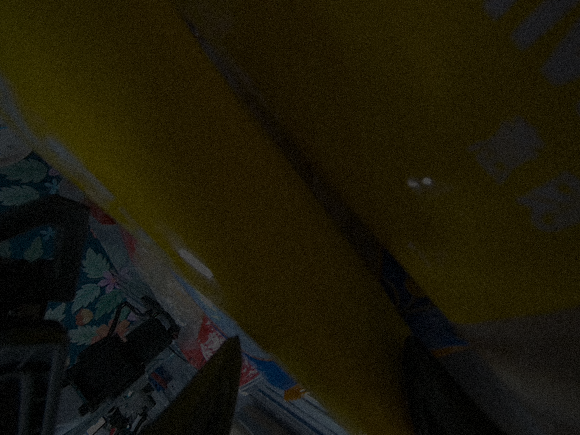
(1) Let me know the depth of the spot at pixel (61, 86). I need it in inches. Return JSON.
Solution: {"result_in": 2.2}
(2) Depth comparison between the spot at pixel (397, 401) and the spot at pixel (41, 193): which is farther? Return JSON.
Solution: {"result": "spot at pixel (41, 193)"}
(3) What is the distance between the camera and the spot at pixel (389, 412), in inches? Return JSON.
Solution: {"result_in": 2.9}
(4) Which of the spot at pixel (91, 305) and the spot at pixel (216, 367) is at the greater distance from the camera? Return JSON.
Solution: {"result": "spot at pixel (91, 305)"}
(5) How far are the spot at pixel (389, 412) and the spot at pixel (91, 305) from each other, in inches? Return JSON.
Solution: {"result_in": 33.2}
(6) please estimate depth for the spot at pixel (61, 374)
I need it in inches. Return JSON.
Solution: {"result_in": 4.8}
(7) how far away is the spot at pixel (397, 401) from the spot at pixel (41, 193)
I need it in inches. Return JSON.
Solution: {"result_in": 32.0}
